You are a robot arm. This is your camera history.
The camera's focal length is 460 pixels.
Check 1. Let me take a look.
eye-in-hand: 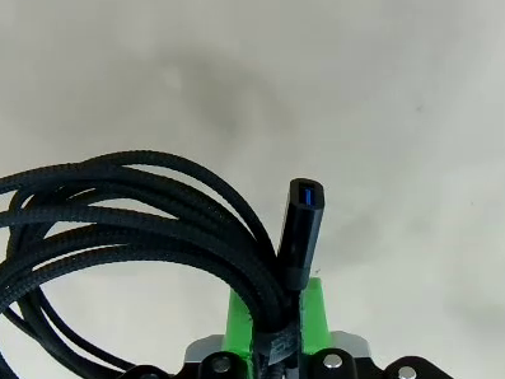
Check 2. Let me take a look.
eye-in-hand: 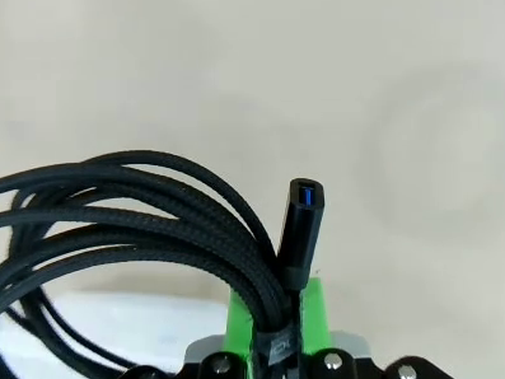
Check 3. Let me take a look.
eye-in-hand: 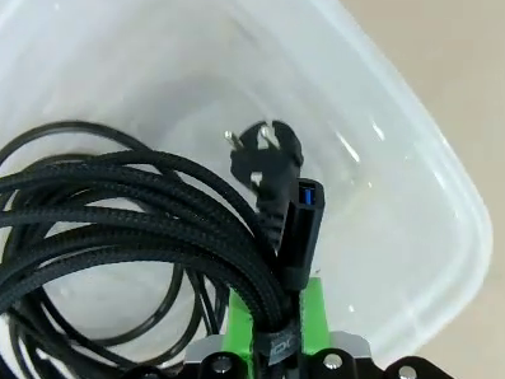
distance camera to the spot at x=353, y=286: 11.7 inches
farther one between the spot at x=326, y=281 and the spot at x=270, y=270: The spot at x=326, y=281
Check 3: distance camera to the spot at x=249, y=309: 5.2 inches
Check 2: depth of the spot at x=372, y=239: 13.1 inches
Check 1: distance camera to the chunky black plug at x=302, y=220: 4.9 inches
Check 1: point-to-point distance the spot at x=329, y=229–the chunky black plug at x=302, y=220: 4.8 inches
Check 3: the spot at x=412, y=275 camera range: 11.7 inches
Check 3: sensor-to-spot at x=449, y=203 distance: 6.4 inches
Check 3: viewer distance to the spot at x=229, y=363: 4.2 inches
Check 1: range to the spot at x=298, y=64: 8.1 inches
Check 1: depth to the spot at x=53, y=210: 4.7 inches
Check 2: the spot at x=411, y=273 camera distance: 13.3 inches
